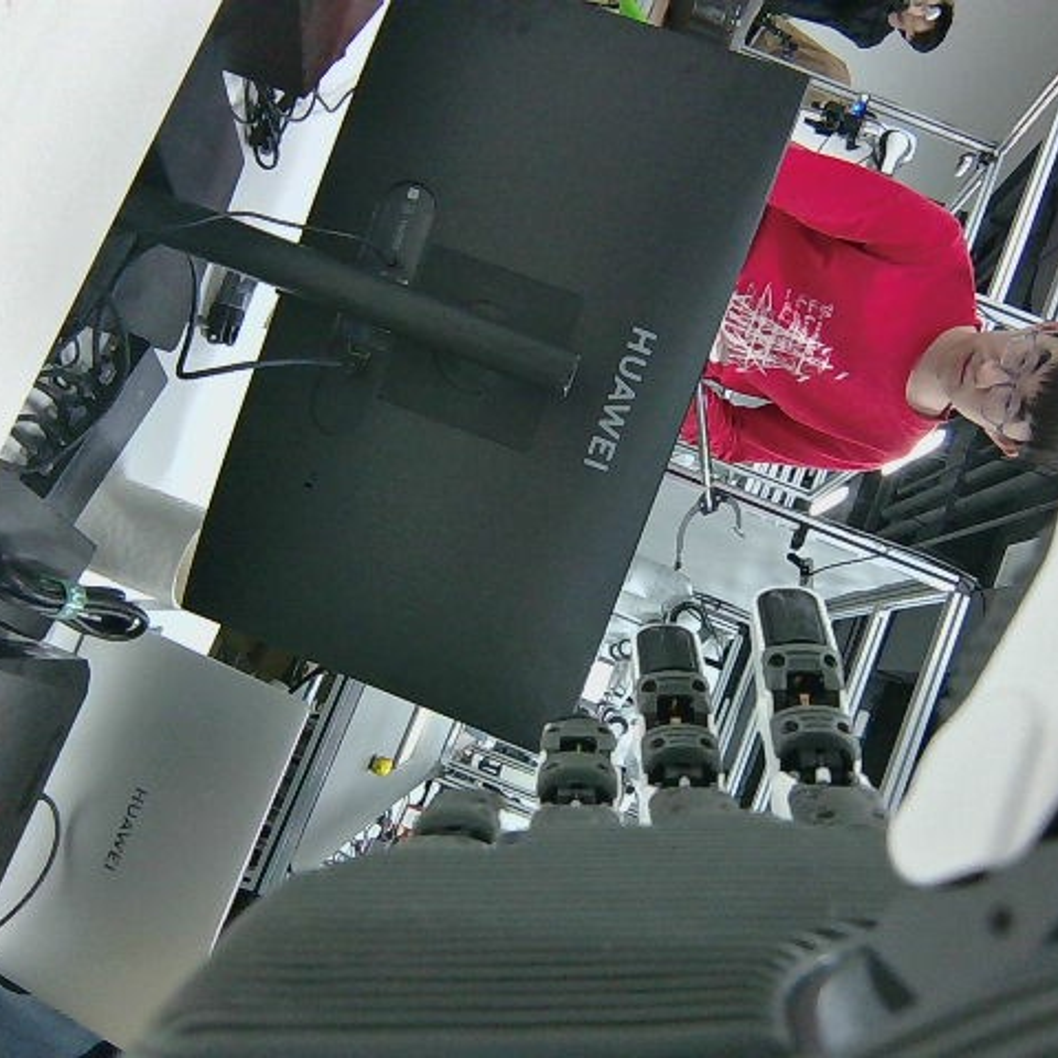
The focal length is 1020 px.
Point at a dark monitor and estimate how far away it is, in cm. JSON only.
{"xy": [552, 166], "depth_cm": 74.2}
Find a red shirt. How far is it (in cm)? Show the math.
Pixel: (856, 276)
Edges: (798, 463), (901, 186)
Apparent size = √((901 - 798)² + (463 - 186)²) = 296 px
Physical size ≈ 47.5 cm
Distance = focal length × physical size / apparent size = 1020 × 47.5 / 296 = 163.7 cm
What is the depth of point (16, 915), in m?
0.852
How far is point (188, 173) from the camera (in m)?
0.693
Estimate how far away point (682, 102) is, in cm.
73.9
